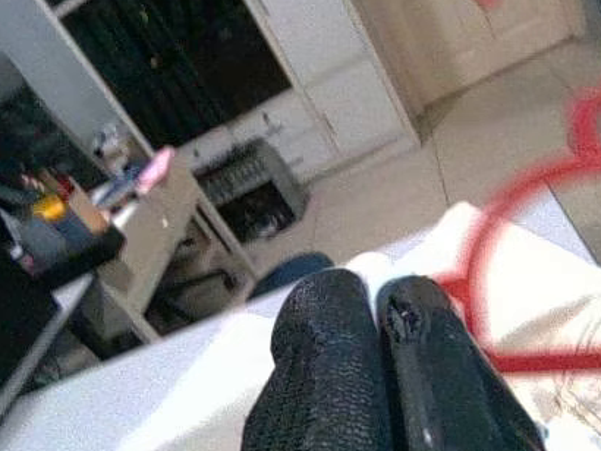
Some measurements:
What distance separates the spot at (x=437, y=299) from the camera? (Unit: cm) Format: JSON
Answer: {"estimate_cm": 8}
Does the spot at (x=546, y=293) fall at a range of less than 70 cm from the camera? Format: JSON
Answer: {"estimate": true}
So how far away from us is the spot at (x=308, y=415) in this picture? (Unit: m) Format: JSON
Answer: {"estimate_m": 0.06}
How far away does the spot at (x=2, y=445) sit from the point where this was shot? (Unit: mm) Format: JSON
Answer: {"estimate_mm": 717}
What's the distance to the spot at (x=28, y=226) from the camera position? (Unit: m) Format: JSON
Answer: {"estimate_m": 1.12}
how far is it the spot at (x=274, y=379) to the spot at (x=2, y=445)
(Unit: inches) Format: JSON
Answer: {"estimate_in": 31}
